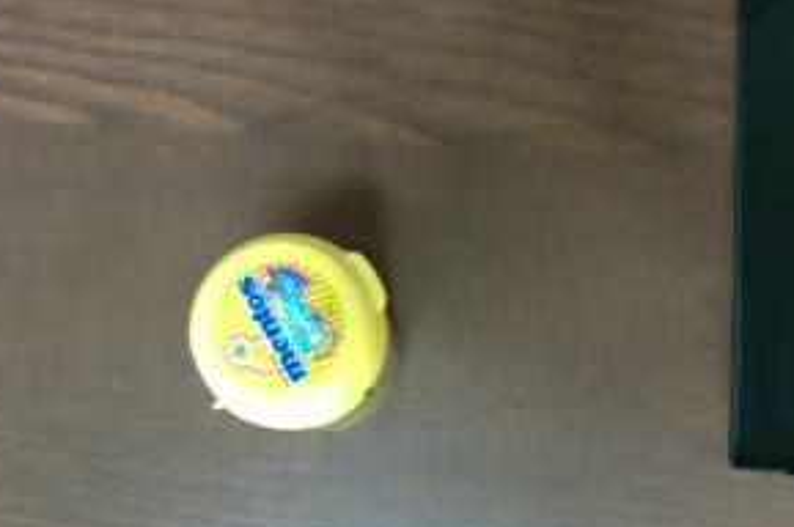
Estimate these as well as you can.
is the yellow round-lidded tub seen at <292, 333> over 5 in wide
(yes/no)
No
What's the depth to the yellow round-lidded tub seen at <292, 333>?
Approx. 0.250 m
